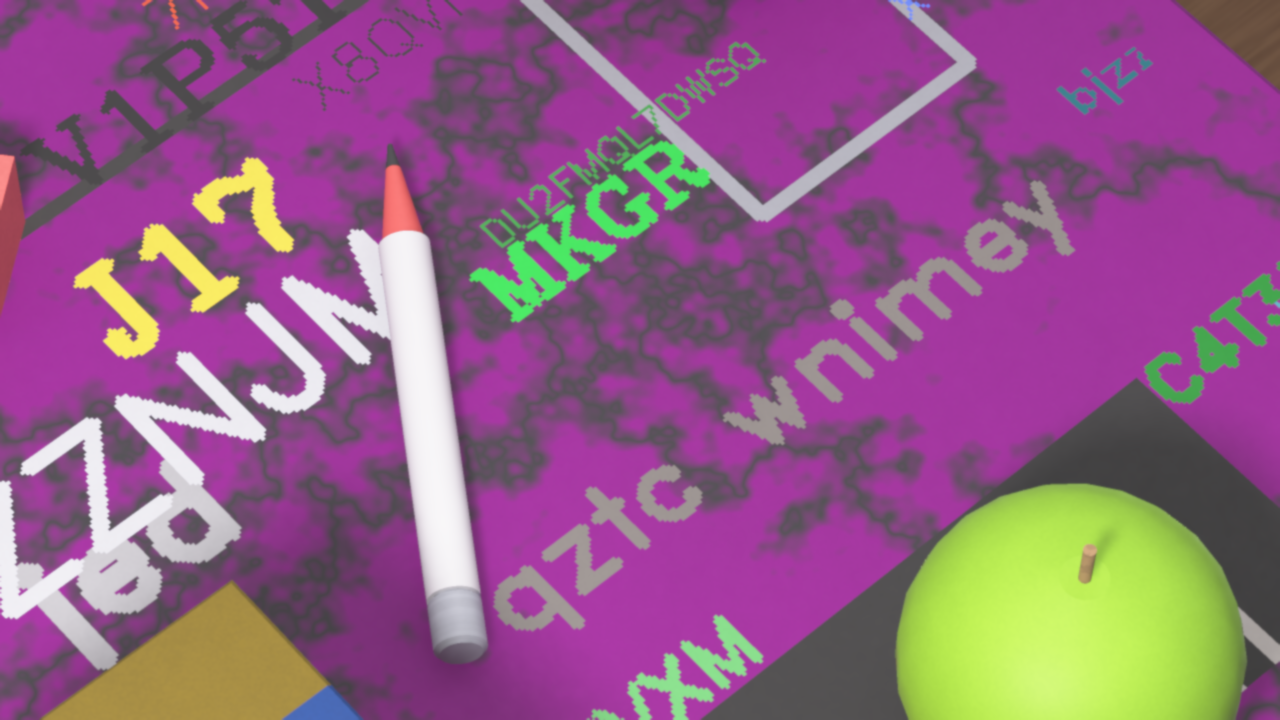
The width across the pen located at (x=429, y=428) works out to 10 millimetres.
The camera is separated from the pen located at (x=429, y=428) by 940 millimetres.
